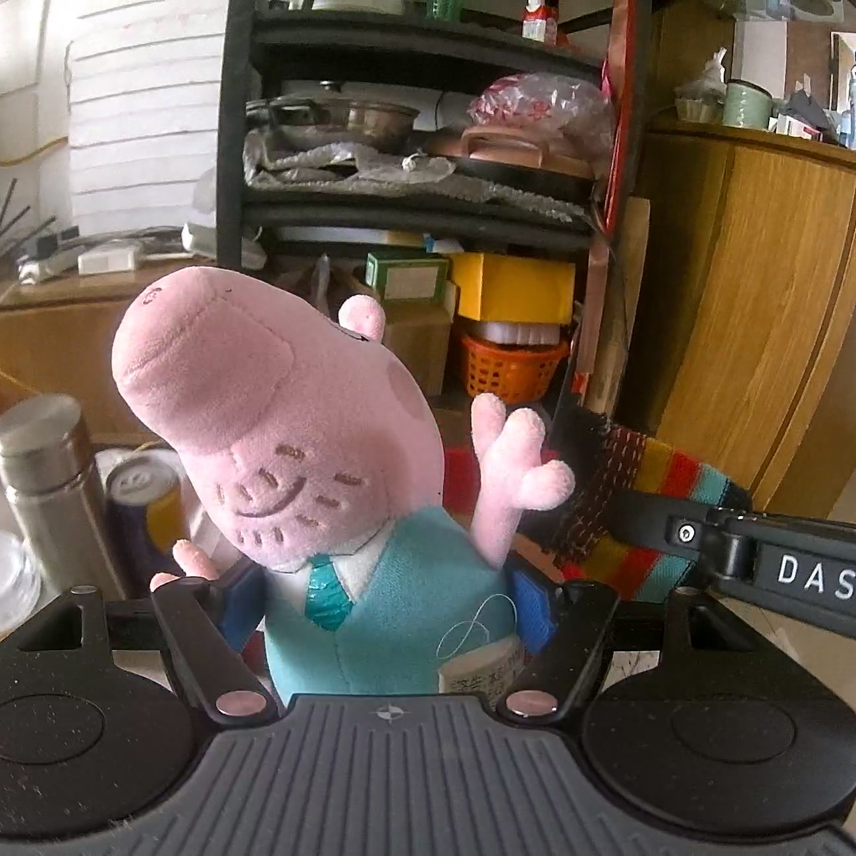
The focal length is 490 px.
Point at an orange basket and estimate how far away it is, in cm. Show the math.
Pixel: (516, 376)
Endpoints: (461, 367), (553, 373)
Size in pixels = √((553 − 461)² + (373 − 367)²) = 92 px
Physical size ≈ 17.5 cm
Depth = focal length × physical size ÷ size in pixels = 490 × 17.5 ÷ 92 = 93.2 cm
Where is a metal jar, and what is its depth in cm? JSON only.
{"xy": [41, 441], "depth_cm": 21.4}
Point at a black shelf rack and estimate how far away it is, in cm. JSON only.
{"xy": [370, 33], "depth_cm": 46.2}
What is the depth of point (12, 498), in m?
0.22
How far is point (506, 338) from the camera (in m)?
0.85
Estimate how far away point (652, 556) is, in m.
0.14
